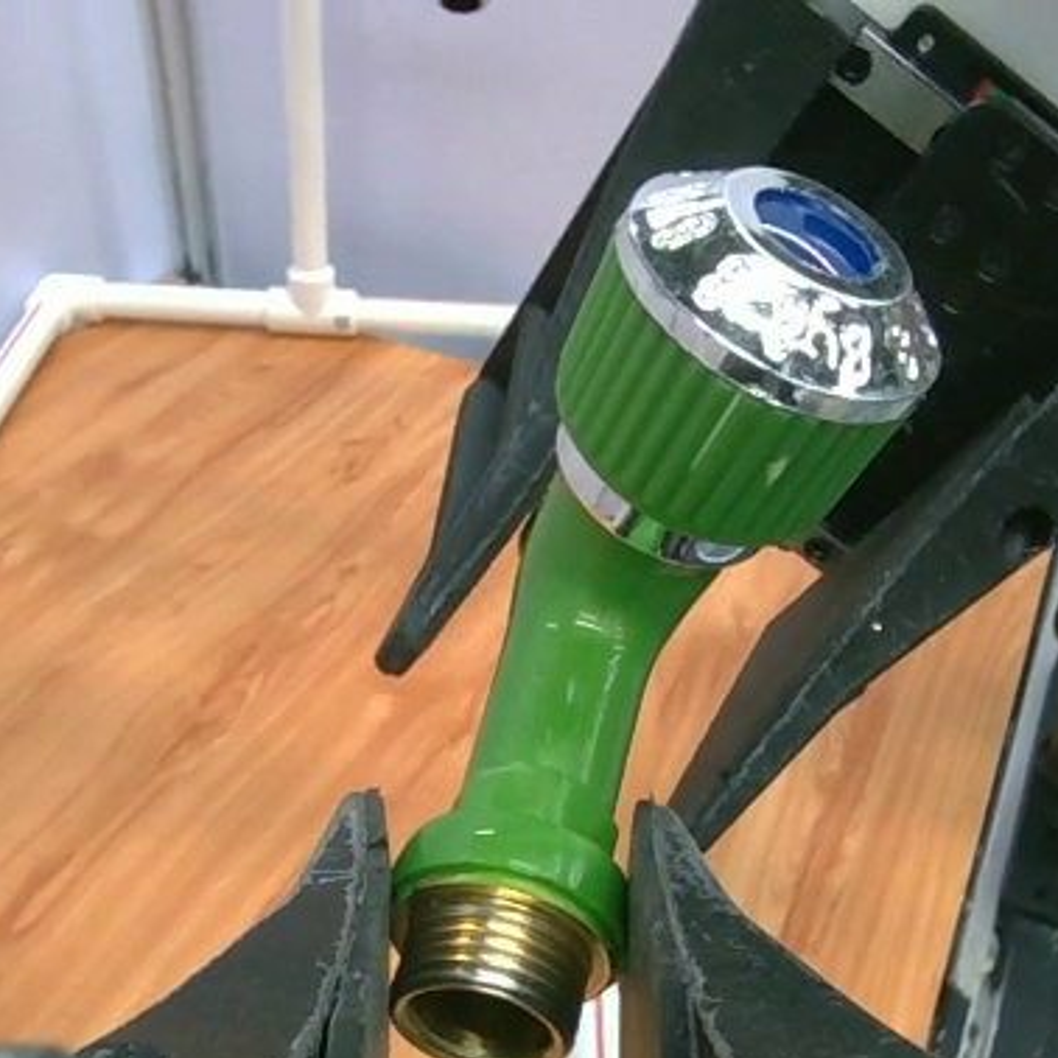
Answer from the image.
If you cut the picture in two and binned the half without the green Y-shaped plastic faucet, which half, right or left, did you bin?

left

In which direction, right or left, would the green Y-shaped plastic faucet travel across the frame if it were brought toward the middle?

left

